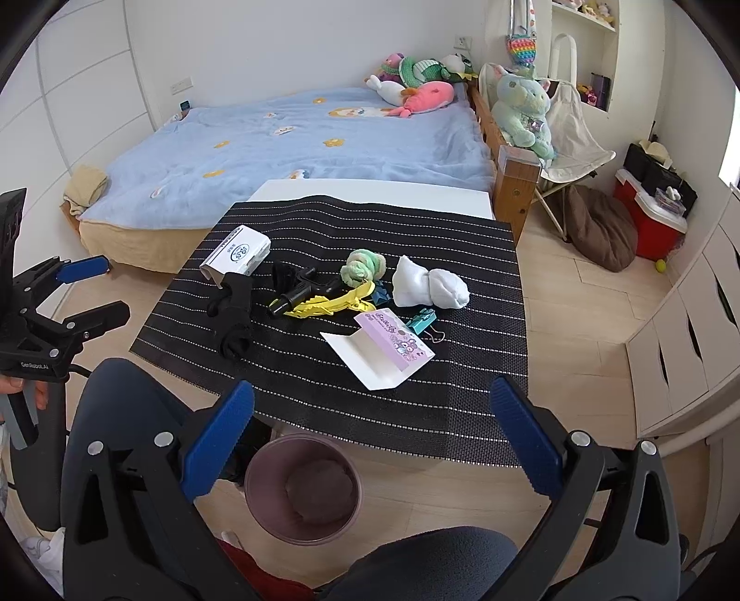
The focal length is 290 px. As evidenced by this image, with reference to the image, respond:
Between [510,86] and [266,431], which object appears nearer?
[266,431]

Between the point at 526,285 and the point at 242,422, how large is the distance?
99.4 cm

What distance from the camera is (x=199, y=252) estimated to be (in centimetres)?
35.8

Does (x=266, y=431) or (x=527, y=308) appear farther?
(x=527, y=308)

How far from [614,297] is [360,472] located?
1102mm

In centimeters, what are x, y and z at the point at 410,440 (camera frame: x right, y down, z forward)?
(3.1, 10.5, 19.3)

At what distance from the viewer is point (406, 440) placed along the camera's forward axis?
19.2cm

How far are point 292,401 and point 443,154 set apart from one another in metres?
0.654

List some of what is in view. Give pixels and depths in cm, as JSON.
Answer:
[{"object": "brown cushion", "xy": [599, 227], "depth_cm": 93.6}, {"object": "black striped mat", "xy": [467, 389], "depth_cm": 21.3}, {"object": "blue blanket", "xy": [301, 139], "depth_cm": 81.3}, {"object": "green sock roll", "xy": [363, 266], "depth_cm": 26.4}, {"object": "opened white-and-purple card package", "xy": [384, 352], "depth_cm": 22.3}, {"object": "mauve bin", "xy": [303, 490], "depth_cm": 51.8}]

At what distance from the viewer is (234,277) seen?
253mm

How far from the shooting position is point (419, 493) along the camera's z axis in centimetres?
54.2

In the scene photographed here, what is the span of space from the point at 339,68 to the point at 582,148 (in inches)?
50.04

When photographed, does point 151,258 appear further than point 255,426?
Yes

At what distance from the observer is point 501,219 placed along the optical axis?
0.439m

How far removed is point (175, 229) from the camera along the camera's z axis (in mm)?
652

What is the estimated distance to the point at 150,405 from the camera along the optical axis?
0.802 ft

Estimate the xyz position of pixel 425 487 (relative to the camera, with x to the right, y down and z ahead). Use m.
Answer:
(0.130, 0.438, 0.551)

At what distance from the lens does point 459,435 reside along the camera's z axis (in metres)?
0.190
